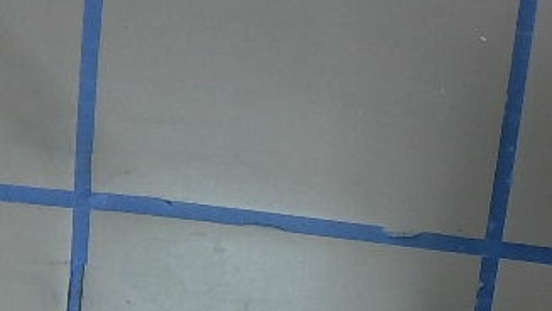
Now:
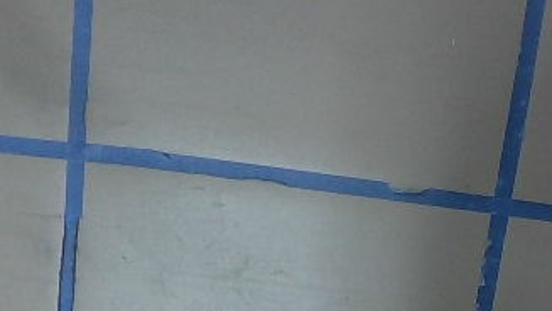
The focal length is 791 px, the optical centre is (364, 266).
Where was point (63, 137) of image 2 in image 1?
[69, 186]
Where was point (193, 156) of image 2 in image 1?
[194, 203]
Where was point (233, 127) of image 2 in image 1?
[233, 175]
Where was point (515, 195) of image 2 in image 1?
[505, 237]
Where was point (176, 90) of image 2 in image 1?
[178, 140]
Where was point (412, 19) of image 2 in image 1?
[404, 71]
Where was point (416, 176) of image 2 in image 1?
[409, 220]
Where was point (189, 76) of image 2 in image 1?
[191, 127]
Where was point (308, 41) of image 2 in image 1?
[304, 92]
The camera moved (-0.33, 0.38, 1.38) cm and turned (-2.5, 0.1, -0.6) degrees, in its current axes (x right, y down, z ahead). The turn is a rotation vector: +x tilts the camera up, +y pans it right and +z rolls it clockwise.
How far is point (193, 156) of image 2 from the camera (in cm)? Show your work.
Same point in image 1: (194, 203)
Lens distortion: small
Without the rotation = (194, 203) rotated by (2.5, -0.1, 0.6) degrees = (193, 166)
Shift in y = 166 - 156 = 10 px
Pixels from centre = 166 - 266 = -100 px
Depth = (focal length · move down - pixels from centre · move ahead) / shift = (791 · 0.38 - (-100) · 1.38) / 10 = (300.58 - (-138)) / 10 = 438.58 / 10 = 43.9 cm
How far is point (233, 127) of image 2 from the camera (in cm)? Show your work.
Same point in image 1: (233, 175)
Lens distortion: small
Without the rotation = (233, 175) rotated by (2.5, -0.1, 0.6) degrees = (232, 138)
Shift in y = 138 - 127 = 11 px
Pixels from centre = 138 - 266 = -128 px
Depth = (focal length · move down - pixels from centre · move ahead) / shift = (791 · 0.38 - (-128) · 1.38) / 11 = (300.58 - (-176.64)) / 11 = 477.22 / 11 = 43.4 cm
